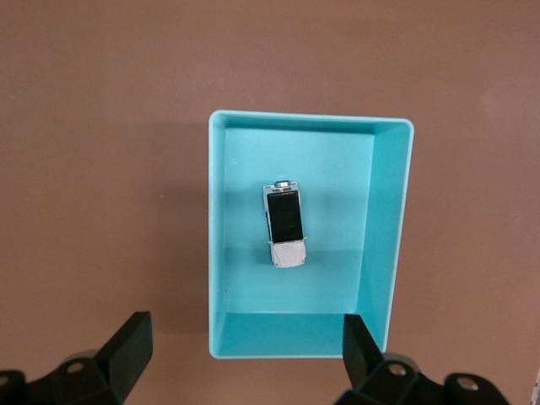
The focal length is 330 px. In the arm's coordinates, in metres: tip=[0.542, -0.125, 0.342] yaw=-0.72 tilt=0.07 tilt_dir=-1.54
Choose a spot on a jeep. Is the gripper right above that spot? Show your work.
Jeep: at (286, 224)
Spot straight below the gripper: (251, 205)
Gap right in the image ≈ 0.047 m
Gap up in the image ≈ -0.019 m
Image right, in the arm's axes = (cos(yaw), sin(yaw)) = (cos(-0.72), sin(-0.72)) = (0.752, -0.659)
Image up, in the arm's axes = (-sin(yaw), cos(yaw)) = (0.659, 0.752)
Move = gap right × image right + gap up × image up = 0.047 × (0.752, -0.659) + (-0.019) × (0.659, 0.752) = (0.023, -0.045) m
New position = tip + move = (0.542, -0.125) + (0.023, -0.045) = (0.565, -0.170) m
Length of the move = √(0.023² + (-0.045)²) = 0.051 m
Lined up (within 0.02 m)? 0.051 ≥ 0.02, so no
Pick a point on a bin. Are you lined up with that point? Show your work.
Bin: at (388, 244)
Spot straight below the gripper: (251, 205)
Gap right in the image ≈ 0.180 m
Gap up in the image ≈ -0.042 m
Image right, in the arm's axes = (cos(yaw), sin(yaw)) = (cos(-0.72), sin(-0.72)) = (0.752, -0.659)
Image up, in the arm's axes = (-sin(yaw), cos(yaw)) = (0.659, 0.752)
Move = gap right × image right + gap up × image up = 0.180 × (0.752, -0.659) + (-0.042) × (0.659, 0.752) = (0.108, -0.150) m
New position = tip + move = (0.542, -0.125) + (0.108, -0.150) = (0.650, -0.275) m
Length of the move = √(0.108² + (-0.150)²) = 0.185 m
Lined up (within 0.02 m)? 0.185 ≥ 0.02, so no
